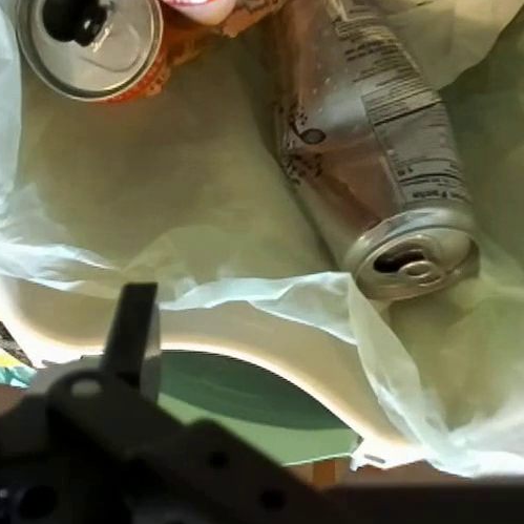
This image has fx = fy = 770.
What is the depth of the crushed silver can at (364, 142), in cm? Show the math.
Real size: about 7.4 cm
Edges: (284, 169), (448, 115)
Apparent size = sqrt((448 - 284)^2 + (169 - 115)^2) = 173 px
Distance = focal length * real size / apparent size = 770 * 7.4 / 173 = 32.9 cm
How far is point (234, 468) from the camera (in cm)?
8.9
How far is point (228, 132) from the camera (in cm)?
35.2
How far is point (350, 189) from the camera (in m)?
0.319
